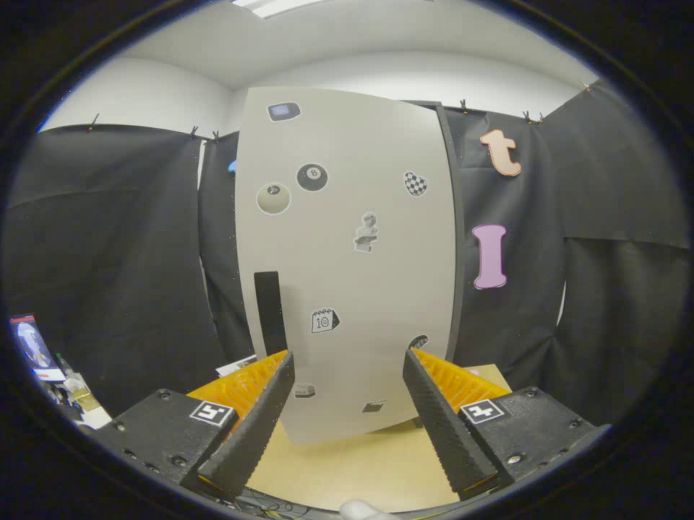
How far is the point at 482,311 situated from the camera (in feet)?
3.030

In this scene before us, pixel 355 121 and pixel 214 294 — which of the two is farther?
pixel 214 294

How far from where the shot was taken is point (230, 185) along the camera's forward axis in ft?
3.473

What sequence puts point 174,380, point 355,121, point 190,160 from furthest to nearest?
point 190,160
point 174,380
point 355,121

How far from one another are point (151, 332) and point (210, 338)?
33.9 cm

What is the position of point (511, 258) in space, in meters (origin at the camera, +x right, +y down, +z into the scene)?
(0.744, -0.012, 0.859)

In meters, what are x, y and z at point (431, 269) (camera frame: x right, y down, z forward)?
(0.141, 0.018, 0.372)

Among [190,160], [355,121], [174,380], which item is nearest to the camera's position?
[355,121]

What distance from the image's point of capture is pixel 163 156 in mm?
818

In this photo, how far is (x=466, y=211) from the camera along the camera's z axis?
90.2 cm

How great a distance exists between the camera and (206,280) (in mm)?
1040

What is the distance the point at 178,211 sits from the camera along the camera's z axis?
36.71 inches

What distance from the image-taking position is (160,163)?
81.3cm

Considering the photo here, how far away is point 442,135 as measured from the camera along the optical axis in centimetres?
36.5

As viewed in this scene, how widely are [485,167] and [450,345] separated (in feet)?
3.012

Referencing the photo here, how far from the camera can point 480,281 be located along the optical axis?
0.915m

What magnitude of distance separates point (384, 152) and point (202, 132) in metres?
1.414

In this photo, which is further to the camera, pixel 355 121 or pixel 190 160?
pixel 190 160

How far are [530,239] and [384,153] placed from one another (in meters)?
0.932

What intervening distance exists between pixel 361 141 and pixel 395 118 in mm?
102

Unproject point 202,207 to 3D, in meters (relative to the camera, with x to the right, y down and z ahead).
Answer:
(-0.773, -0.325, 1.042)

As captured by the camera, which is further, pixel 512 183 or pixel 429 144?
pixel 512 183

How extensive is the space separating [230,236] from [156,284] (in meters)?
0.479
